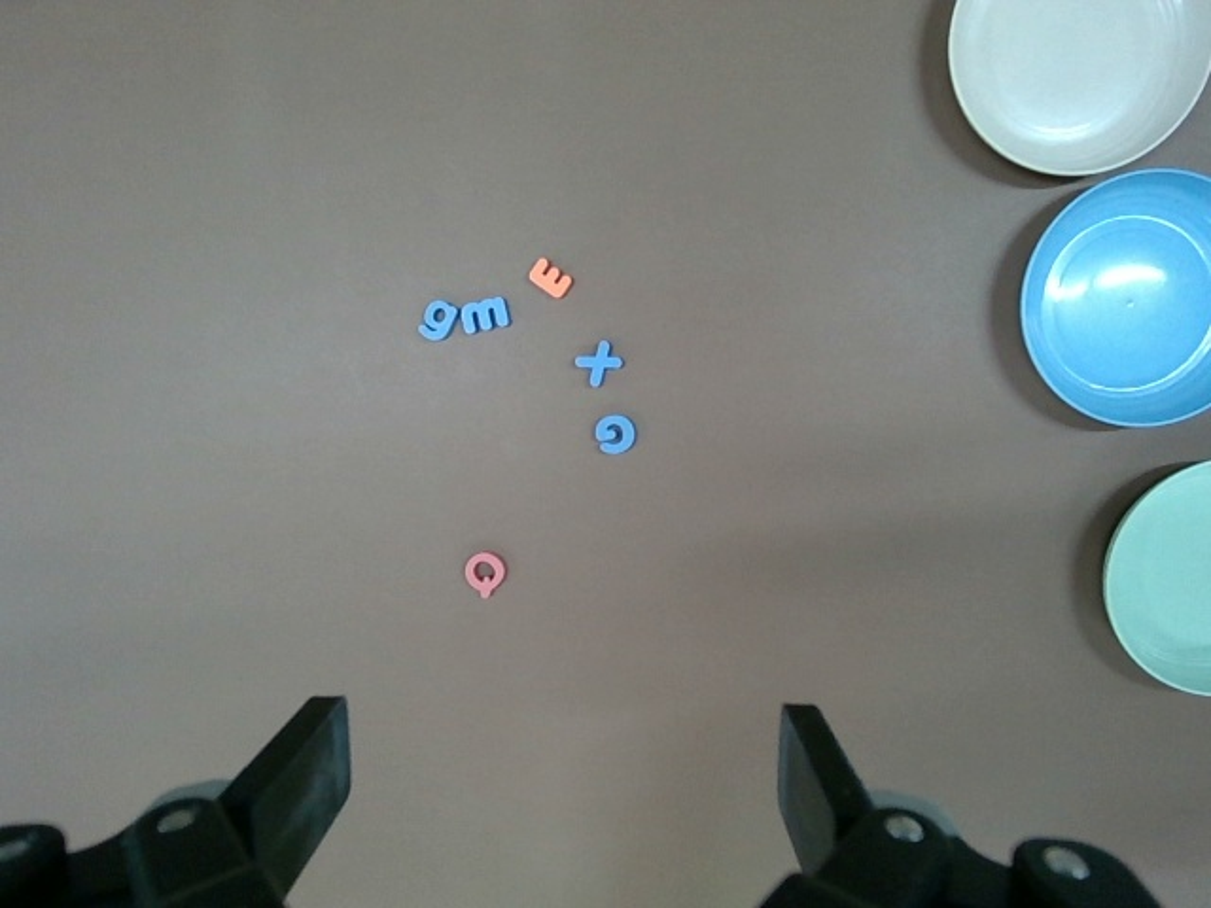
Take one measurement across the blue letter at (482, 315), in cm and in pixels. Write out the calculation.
Actual span ≈ 3.9 cm
Opposite edges: (462, 320), (508, 309)
Span in the image = sqrt((508 - 462)^2 + (320 - 309)^2) = 47 px
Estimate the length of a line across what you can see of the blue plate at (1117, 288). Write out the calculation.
Actual span ≈ 19.1 cm
Opposite edges: (1116, 178), (1116, 424)
Span in the image = 424 - 178 = 246 px
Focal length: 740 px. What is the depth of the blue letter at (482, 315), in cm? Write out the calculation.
Distance = focal length * actual span / span in the image = 740 * 3.9 / 47 = 61.4 cm
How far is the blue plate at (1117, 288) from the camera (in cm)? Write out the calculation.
Distance = focal length * actual span / span in the image = 740 * 19.1 / 246 = 57.5 cm
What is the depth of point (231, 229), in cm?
59.9
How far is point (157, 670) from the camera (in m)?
0.638
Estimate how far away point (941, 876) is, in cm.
9.7
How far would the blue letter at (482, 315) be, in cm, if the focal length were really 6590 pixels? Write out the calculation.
Distance = focal length * actual span / span in the image = 6590 * 3.9 / 47 = 546.8 cm
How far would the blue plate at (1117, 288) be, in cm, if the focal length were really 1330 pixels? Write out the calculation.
Distance = focal length * actual span / span in the image = 1330 * 19.1 / 246 = 103.3 cm
